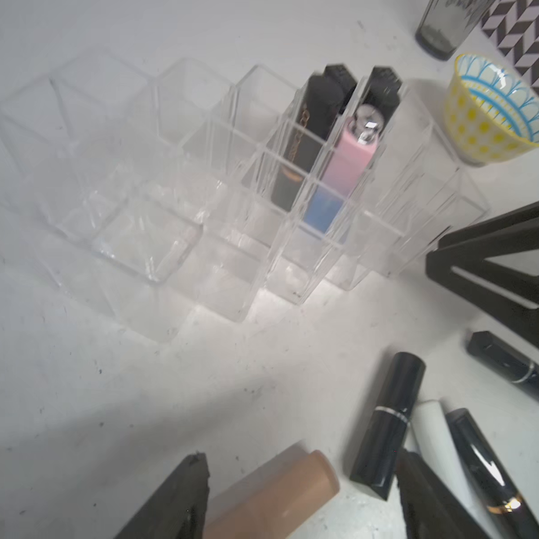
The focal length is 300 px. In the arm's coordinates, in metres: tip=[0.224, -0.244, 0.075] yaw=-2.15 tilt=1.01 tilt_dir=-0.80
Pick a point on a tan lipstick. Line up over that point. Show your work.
Tan lipstick: at (270, 499)
Where the gripper would land: (247, 463)
Offset right in the picture ~ 0.009 m
Offset up in the picture ~ -0.013 m
Picture right, in the arm's axes = (cos(yaw), sin(yaw)) = (cos(-2.15), sin(-2.15)) = (-0.547, -0.837)
Picture up, in the arm's axes = (-sin(yaw), cos(yaw)) = (0.837, -0.547)
Move = offset right * picture right + offset up * picture up = 0.009 * (-0.547, -0.837) + (-0.013) * (0.837, -0.547) = (-0.016, 0.000) m
Goal = tip + move = (0.224, -0.244) + (-0.016, 0.000) = (0.208, -0.244) m
Length of the move = sqrt((-0.016)**2 + 0.000**2) = 0.016 m
Already lined up (within 0.02 m)? 0.016 < 0.02, so yes
